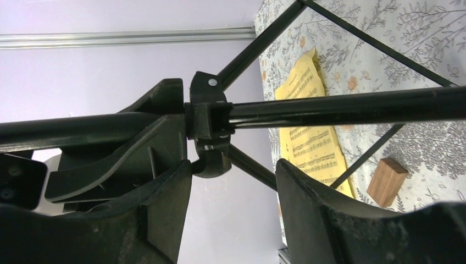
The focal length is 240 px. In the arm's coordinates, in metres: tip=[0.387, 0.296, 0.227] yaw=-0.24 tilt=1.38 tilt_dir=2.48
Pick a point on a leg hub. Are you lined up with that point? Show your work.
Leg hub: at (209, 128)
Going straight down, the gripper lands at: (233, 163)
Error right in the image ≈ 0.003 m
Error up in the image ≈ 0.026 m
Image right, in the arm's axes = (cos(yaw), sin(yaw)) = (cos(-0.24), sin(-0.24)) = (0.971, -0.238)
Image up, in the arm's axes = (-sin(yaw), cos(yaw)) = (0.238, 0.971)
Move = error right × image right + error up × image up = 0.003 × (0.971, -0.238) + 0.026 × (0.238, 0.971) = (0.009, 0.025) m
Target = tip + move = (0.387, 0.296) + (0.009, 0.025) = (0.396, 0.321) m
Distance to move = √(0.009² + 0.025²) = 0.027 m
Lined up (within 0.02 m)? 0.027 ≥ 0.02, so no
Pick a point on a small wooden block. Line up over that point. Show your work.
Small wooden block: at (387, 180)
Going straight down, the gripper lands at: (233, 163)
Error right in the image ≈ -0.069 m (measured parallel to the ground, though from here the point appears right of the landing spot)
Error up in the image ≈ -0.098 m
Image right, in the arm's axes = (cos(yaw), sin(yaw)) = (cos(-0.24), sin(-0.24)) = (0.971, -0.238)
Image up, in the arm's axes = (-sin(yaw), cos(yaw)) = (0.238, 0.971)
Move = error right × image right + error up × image up = -0.069 × (0.971, -0.238) + (-0.098) × (0.238, 0.971) = (-0.090, -0.079) m
Target = tip + move = (0.387, 0.296) + (-0.090, -0.079) = (0.297, 0.217) m
Distance to move = √((-0.090)² + (-0.079)²) = 0.120 m
Lined up before moving (within 0.02 m)? 0.120 ≥ 0.02, so no
